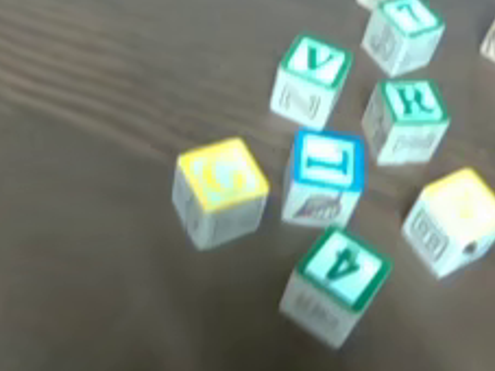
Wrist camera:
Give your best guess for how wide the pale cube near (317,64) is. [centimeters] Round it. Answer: 3 cm.
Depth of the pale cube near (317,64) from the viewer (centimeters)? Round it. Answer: 35 cm.
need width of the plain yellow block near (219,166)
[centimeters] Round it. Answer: 3 cm.
